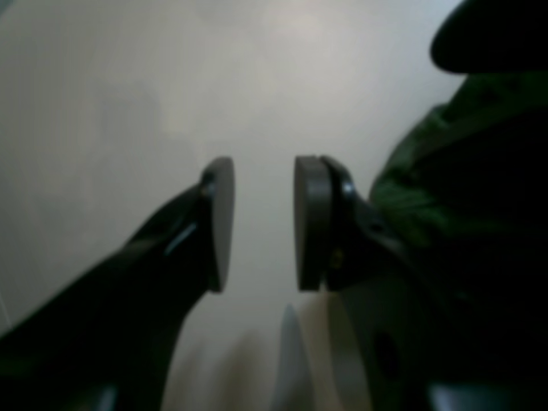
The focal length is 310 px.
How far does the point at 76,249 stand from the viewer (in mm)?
223

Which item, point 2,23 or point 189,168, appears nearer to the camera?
point 189,168

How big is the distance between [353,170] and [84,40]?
25.0 centimetres

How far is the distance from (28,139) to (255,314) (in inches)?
9.55

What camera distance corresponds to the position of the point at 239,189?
0.193 meters

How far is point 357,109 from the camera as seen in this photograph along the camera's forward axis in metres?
0.179

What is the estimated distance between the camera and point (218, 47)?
0.217 metres

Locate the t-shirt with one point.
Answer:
(418, 188)

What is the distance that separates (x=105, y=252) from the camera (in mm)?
215

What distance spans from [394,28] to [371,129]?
6.3cm

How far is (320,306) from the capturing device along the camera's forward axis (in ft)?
0.546

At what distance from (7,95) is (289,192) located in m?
0.283

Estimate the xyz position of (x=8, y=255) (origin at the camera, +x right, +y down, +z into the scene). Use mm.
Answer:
(-211, 40, 244)

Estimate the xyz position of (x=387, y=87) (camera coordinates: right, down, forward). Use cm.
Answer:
(6.5, -6.7, 17.6)

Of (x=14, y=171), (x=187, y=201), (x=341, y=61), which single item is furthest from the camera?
(x=14, y=171)

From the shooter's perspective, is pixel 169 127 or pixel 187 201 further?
pixel 169 127

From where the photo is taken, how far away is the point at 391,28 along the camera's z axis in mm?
181

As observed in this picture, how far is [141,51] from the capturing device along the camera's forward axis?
23.8 cm
